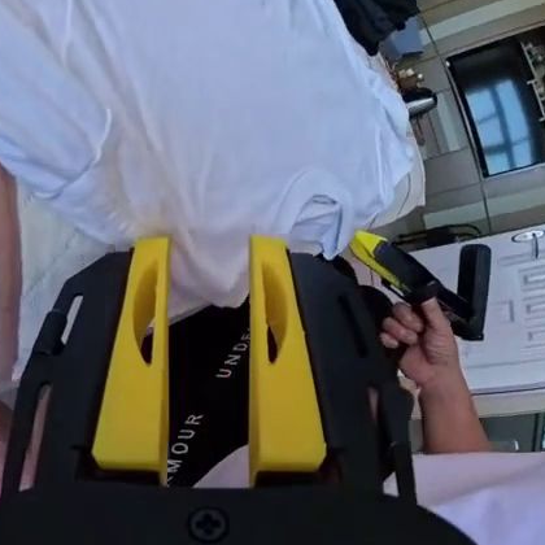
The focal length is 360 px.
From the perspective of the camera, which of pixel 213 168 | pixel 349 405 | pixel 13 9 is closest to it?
pixel 349 405

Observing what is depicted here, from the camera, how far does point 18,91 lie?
110 mm

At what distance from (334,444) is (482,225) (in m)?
4.016

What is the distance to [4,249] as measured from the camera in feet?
0.383

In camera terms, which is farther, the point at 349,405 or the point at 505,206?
the point at 505,206

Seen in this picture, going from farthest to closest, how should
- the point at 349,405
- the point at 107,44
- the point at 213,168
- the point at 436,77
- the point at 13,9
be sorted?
the point at 436,77, the point at 213,168, the point at 107,44, the point at 13,9, the point at 349,405

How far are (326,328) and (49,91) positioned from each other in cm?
14.2

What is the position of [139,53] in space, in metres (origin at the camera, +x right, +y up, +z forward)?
(-0.069, 0.121, 0.168)

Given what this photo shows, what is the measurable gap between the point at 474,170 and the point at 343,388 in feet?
13.083

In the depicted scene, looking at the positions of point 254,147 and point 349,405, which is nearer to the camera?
point 349,405

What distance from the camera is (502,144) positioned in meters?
3.195

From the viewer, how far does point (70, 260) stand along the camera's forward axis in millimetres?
145

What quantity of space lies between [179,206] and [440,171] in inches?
153.08

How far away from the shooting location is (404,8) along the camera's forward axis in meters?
0.693

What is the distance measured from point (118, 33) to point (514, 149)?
4.056 m

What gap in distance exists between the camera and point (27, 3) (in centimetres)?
11.0

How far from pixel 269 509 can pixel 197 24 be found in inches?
10.73

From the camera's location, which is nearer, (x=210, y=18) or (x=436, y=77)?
(x=210, y=18)

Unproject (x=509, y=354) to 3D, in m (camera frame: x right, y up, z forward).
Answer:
(1.472, -0.510, 2.014)

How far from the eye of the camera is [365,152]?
510 millimetres

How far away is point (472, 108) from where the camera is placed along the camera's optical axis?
3.236m

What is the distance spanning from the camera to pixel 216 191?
214 mm

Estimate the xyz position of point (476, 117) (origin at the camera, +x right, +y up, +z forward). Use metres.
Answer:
(2.130, 1.479, 3.245)
